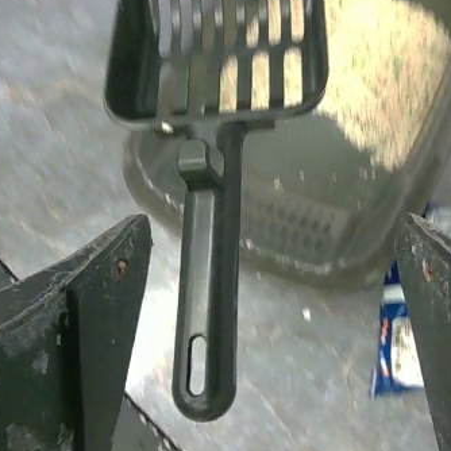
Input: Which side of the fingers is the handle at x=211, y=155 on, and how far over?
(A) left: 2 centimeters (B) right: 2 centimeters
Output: A
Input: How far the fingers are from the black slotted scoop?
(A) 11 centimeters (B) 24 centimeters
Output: A
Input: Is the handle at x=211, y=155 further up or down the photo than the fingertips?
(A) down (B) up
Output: B
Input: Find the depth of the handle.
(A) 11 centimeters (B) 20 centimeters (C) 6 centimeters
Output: B
